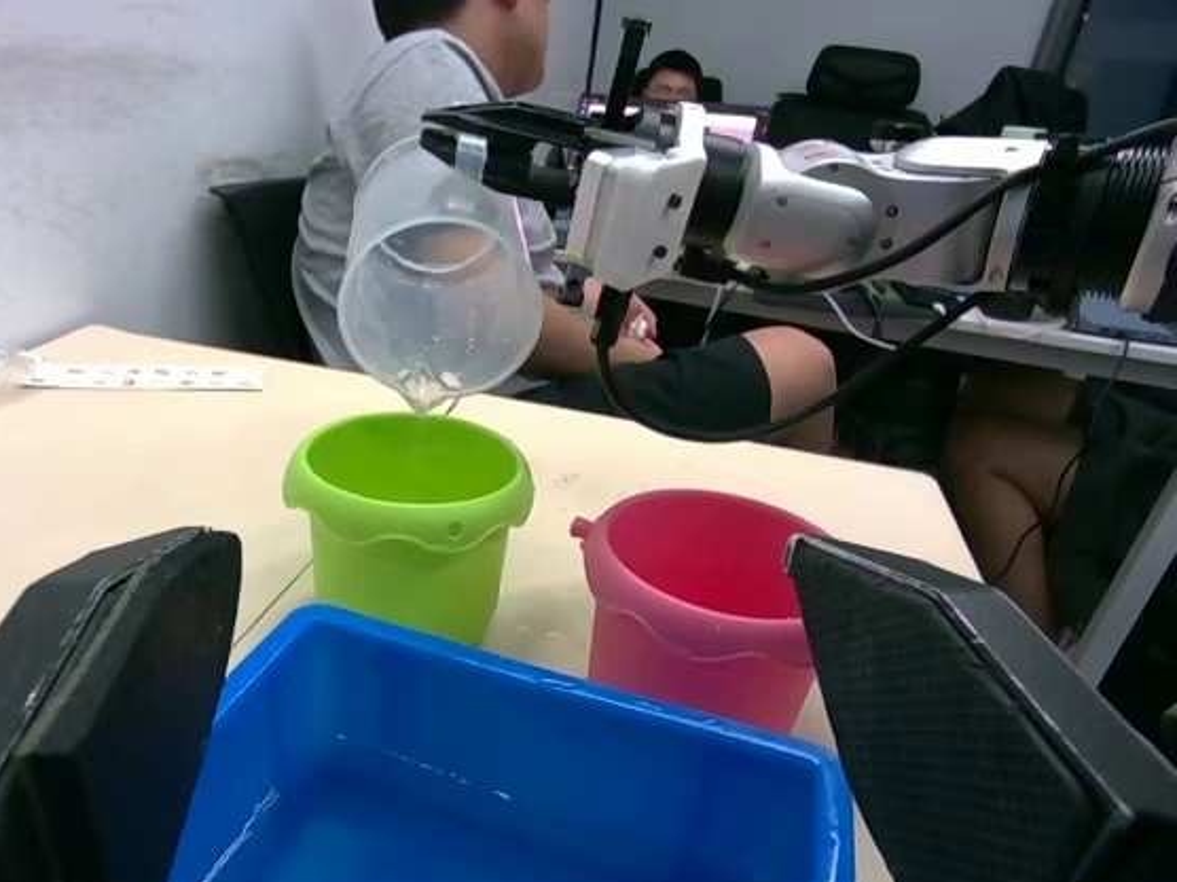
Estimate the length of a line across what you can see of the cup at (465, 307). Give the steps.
True size ≈ 10.7 cm
Edges: (352, 234), (530, 349)
Apparent size = √((530 - 352)² + (349 - 234)²) = 212 px
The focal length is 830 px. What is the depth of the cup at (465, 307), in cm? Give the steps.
Distance from the camera = focal length · true size / apparent size = 830 · 10.7 / 212 = 41.9 cm
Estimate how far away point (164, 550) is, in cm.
8.1
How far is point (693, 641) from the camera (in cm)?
30.7
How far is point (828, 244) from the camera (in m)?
0.34
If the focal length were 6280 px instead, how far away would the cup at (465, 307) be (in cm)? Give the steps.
Distance from the camera = focal length · true size / apparent size = 6280 · 10.7 / 212 = 317.0 cm
